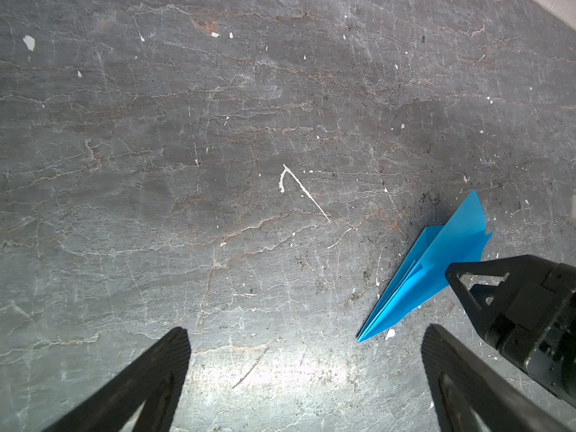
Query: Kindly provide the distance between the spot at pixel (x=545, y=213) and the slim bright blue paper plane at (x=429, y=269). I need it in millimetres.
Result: 260 millimetres
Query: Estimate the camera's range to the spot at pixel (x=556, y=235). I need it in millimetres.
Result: 340 millimetres
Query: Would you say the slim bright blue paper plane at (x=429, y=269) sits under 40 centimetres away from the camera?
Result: yep
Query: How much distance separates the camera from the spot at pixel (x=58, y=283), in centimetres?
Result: 18 centimetres
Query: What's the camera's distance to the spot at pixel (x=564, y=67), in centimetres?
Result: 38 centimetres
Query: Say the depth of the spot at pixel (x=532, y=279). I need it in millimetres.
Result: 152 millimetres
